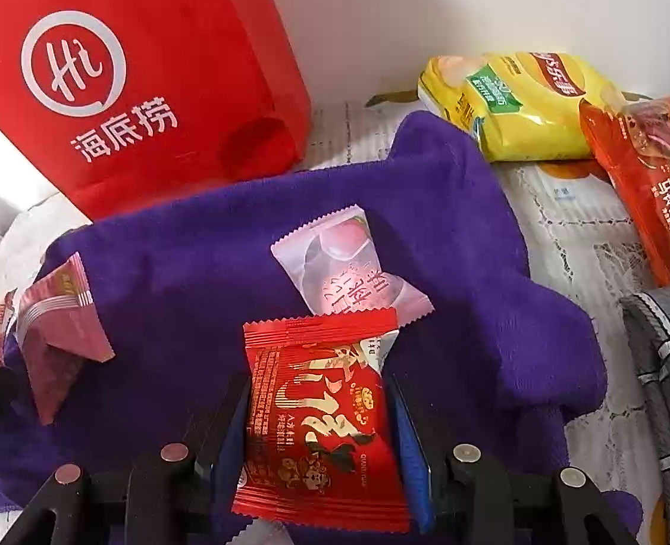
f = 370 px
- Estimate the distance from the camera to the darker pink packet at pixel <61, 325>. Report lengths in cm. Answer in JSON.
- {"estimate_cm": 17.1}
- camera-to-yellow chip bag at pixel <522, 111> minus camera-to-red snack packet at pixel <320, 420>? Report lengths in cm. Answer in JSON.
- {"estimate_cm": 9.9}
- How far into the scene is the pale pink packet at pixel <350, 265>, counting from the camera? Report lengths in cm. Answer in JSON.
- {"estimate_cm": 17.9}
